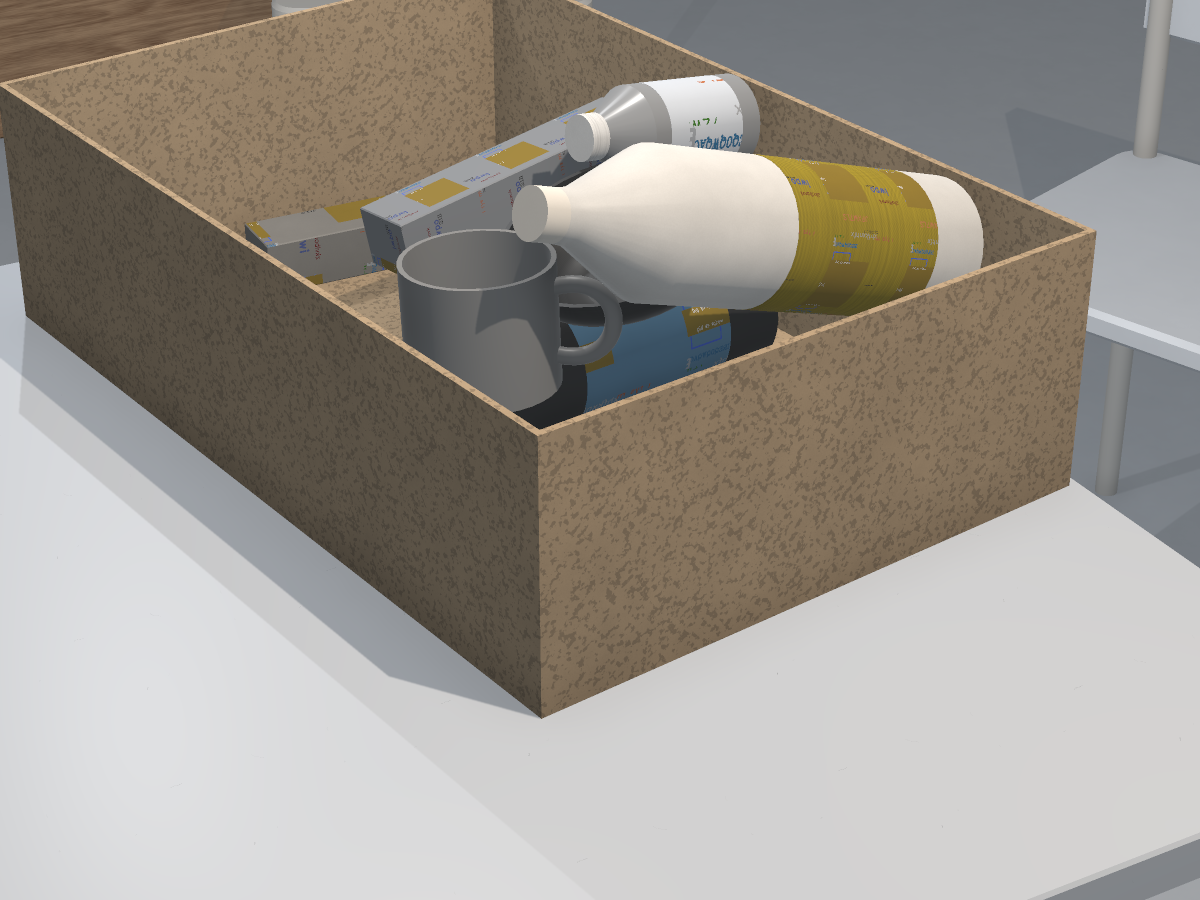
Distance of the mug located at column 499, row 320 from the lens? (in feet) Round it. 4 ft
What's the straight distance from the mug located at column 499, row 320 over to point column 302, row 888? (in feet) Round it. 1 ft
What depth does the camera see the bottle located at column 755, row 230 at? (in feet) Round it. 4 ft
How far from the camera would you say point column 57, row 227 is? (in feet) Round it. 5 ft
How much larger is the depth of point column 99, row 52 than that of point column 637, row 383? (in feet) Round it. 9 ft
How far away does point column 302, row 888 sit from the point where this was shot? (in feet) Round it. 4 ft
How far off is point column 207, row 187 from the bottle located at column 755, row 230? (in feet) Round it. 2 ft
